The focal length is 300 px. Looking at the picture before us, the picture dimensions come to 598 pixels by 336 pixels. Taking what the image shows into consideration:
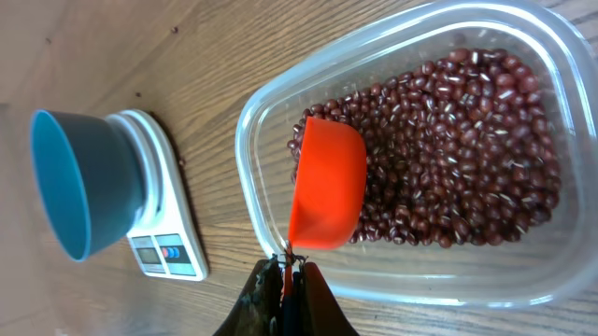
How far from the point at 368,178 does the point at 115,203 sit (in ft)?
0.832

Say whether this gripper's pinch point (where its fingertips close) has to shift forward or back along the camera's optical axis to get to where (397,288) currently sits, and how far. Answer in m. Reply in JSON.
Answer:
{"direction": "forward", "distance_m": 0.041}

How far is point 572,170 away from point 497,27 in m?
0.064

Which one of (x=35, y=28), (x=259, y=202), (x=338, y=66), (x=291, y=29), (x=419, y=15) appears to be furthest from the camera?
(x=35, y=28)

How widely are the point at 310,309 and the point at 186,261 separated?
1.070 ft

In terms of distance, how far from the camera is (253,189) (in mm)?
181

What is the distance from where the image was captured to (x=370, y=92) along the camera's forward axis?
16.9 cm

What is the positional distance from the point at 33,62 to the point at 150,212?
572 mm

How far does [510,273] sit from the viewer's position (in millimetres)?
114

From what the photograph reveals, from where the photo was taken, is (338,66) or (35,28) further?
(35,28)

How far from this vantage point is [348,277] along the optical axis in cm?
15.7

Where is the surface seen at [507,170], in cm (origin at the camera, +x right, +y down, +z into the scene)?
(9.2, 0.2, 13.1)

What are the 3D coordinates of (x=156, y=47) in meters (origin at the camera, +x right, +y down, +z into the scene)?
(-0.160, -0.137, 0.345)

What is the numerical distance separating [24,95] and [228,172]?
75.5 cm

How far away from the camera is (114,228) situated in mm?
307

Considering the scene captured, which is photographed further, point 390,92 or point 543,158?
point 390,92

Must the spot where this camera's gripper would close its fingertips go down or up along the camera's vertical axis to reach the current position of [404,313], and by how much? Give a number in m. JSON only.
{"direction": "down", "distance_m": 0.069}

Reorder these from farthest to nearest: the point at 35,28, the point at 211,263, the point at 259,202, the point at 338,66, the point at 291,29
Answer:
1. the point at 35,28
2. the point at 211,263
3. the point at 291,29
4. the point at 259,202
5. the point at 338,66

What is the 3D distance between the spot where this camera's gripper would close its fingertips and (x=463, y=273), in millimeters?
78

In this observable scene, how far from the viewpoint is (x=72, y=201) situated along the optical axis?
1.278 feet

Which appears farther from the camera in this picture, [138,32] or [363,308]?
[138,32]

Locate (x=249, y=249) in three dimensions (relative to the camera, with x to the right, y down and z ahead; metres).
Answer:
(-0.048, 0.084, 0.306)

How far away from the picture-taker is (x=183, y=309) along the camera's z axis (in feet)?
1.359

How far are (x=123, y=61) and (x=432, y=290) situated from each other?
43.9 cm

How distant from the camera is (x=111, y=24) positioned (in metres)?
0.403

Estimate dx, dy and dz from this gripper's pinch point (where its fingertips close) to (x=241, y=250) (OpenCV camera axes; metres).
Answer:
(-0.057, 0.052, 0.218)

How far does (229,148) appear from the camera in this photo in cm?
29.7
